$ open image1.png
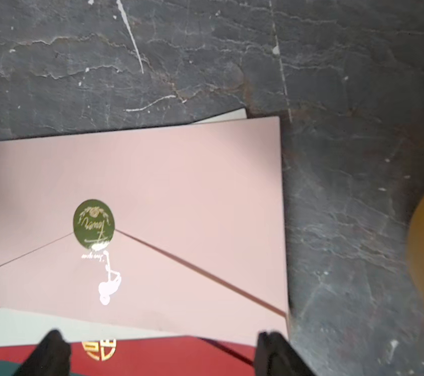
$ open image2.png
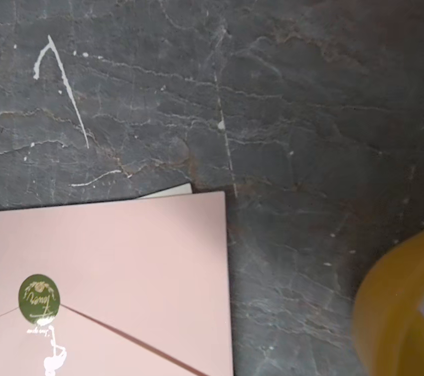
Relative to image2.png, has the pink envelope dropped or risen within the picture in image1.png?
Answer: Risen.
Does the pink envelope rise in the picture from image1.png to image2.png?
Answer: No.
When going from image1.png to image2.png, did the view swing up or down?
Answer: Up.
